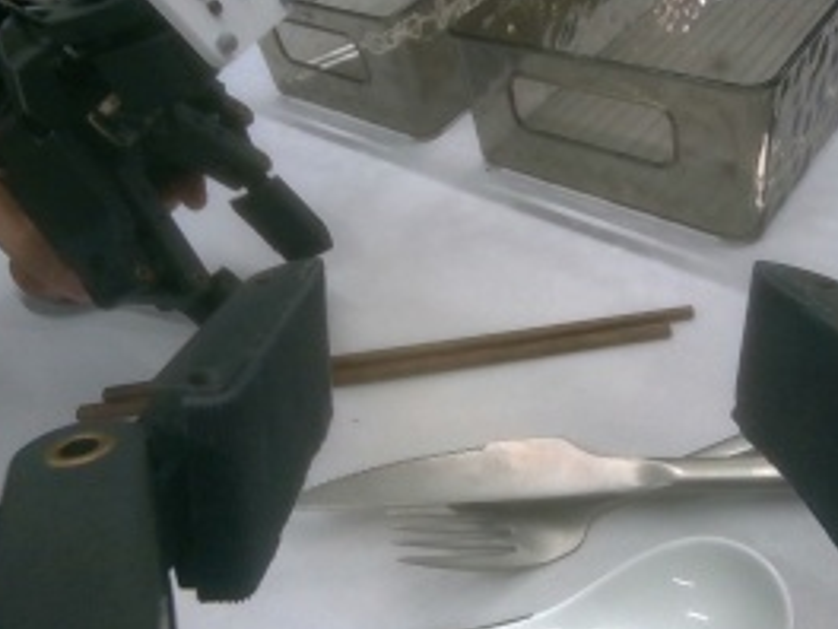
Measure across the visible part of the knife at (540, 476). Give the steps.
Actual size ≈ 1.9 cm
Edges: (539, 439), (541, 499)
Size in pixels = sqrt((541 - 539)^2 + (499 - 439)^2) = 60 px
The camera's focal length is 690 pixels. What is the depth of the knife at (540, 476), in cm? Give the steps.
Distance from the camera = focal length * actual size / size in pixels = 690 * 1.9 / 60 = 21.9 cm
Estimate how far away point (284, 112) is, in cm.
45.8
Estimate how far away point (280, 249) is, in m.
0.31
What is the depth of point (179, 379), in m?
0.07
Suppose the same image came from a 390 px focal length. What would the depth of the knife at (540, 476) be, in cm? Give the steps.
Distance from the camera = focal length * actual size / size in pixels = 390 * 1.9 / 60 = 12.3 cm
